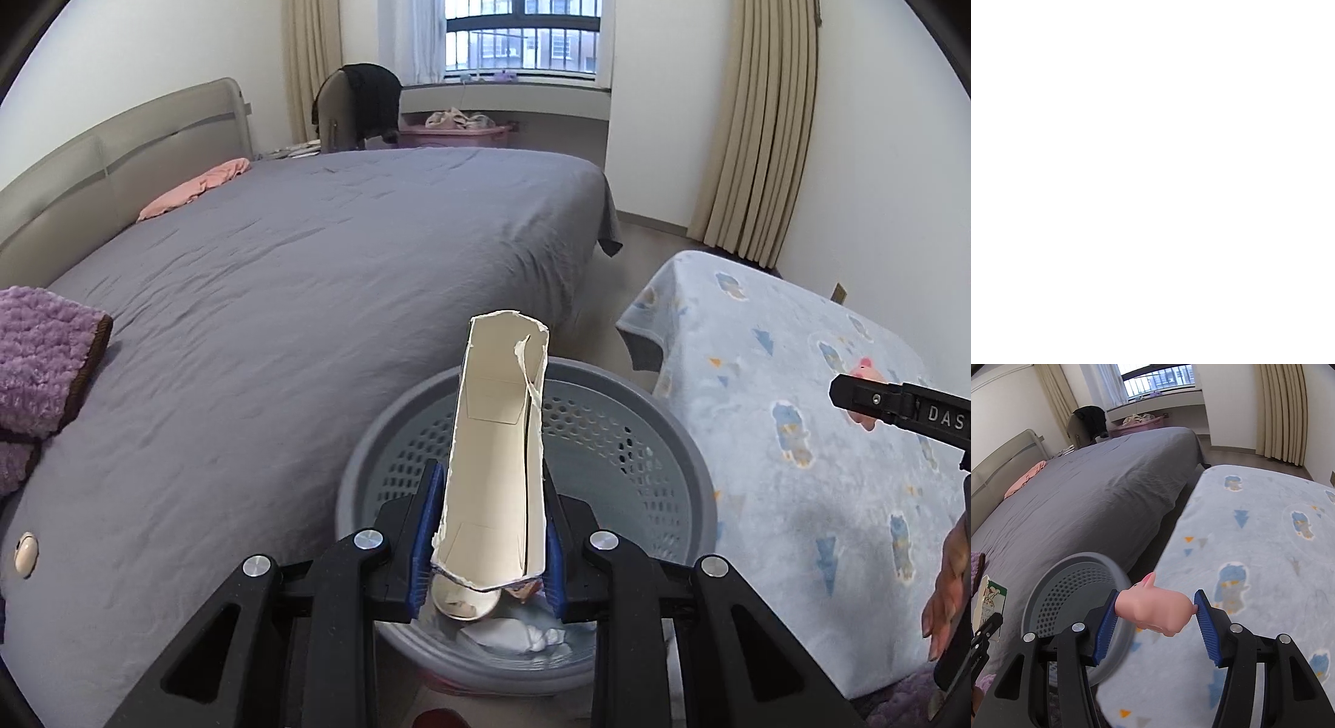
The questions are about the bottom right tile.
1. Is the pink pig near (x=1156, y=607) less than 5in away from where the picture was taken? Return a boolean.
true
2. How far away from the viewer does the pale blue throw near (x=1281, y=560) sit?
23.2cm
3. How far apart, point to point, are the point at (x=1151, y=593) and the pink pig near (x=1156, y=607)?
1.0cm
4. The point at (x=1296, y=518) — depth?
27.7cm
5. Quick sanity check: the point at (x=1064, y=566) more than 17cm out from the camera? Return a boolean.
true
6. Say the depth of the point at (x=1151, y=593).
10.3cm
